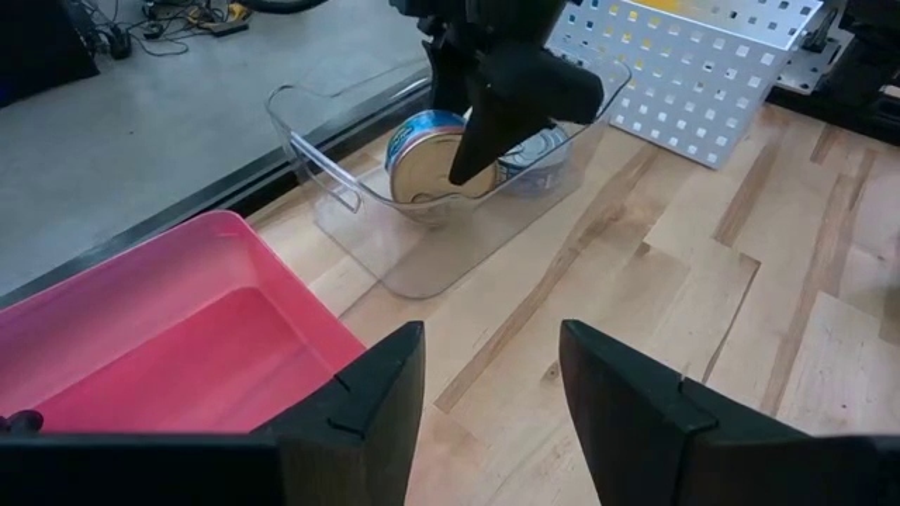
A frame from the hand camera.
- Someone wants to drag the pink tray at (x=183, y=342) to the can at (x=539, y=156). Do they drag it right or left in the picture? Return JSON.
- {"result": "right"}
- Is the can at (x=539, y=156) down or up from the pink tray at (x=183, y=342), going by the image? Return JSON.
- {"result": "up"}
- Does a 50 cm forward stroke of the gripper leave the fingertips short of the can at (x=539, y=156)? Return JSON.
- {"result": false}
- Does forward motion of 41 cm put the gripper's fingertips on the far side of the point level with the pink tray at (x=183, y=342)? Return JSON.
- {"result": true}
